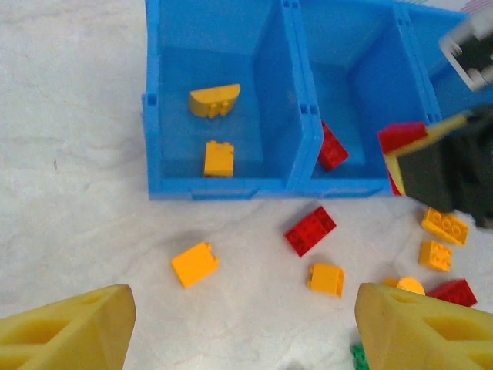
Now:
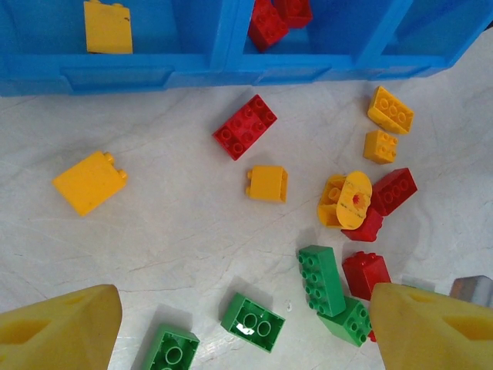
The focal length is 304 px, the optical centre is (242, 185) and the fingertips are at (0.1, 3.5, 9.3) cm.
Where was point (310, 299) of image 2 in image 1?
out of view
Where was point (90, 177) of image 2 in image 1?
[195, 260]
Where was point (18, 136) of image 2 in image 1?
[152, 226]
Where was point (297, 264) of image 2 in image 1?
[351, 358]
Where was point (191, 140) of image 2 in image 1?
[267, 238]
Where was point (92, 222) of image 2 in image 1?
[188, 293]
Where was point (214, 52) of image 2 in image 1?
[290, 179]
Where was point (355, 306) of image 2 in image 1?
out of view
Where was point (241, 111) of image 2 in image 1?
[307, 218]
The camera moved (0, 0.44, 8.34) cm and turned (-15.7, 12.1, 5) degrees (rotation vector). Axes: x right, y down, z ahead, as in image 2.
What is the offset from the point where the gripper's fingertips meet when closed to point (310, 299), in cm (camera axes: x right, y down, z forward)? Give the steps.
In image 1: out of view, so can't triangulate
Depth by eye ≈ 31.5 cm
Right of the camera = (x - centre x) * depth / focal length = (310 - 242) * 31.5 / 304 = 7.0 cm
Down from the camera = (y - centre y) * depth / focal length = (299 - 185) * 31.5 / 304 = 11.8 cm
From the fingertips = (right, down, depth) - fingertips = (7.0, 11.8, 31.5) - (0.1, 3.5, 9.3) = (6.9, 8.3, 22.2) cm
Between the fingers? no
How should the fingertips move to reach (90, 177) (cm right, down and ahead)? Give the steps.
In image 1: (195, 260)
Lens distortion: small
Without the rotation = (195, 260) rotated by (15.7, -12.1, -5) degrees = (132, 183)
Disparity in x = 132 - 90 = 42 px
Pixels from centre = 132 - 242 = -110 px
Depth = (focal length * move right - pixels from centre * move ahead) / disparity = (304 * 0 - (-110) * 8.34) / 42 = (0 - (-917.4)) / 42 = 917.4 / 42 = 21.8 cm
Right of the camera = (x - centre x) * depth / focal length = (90 - 242) * 21.8 / 304 = -10.9 cm
Down from the camera = (y - centre y) * depth / focal length = (177 - 185) * 21.8 / 304 = -0.6 cm
From the fingertips = (right, down, depth) - fingertips = (-10.9, -0.6, 21.8) - (0.1, 3.5, 9.3) = (-11.0, -4.1, 12.5) cm
Between the fingers? no
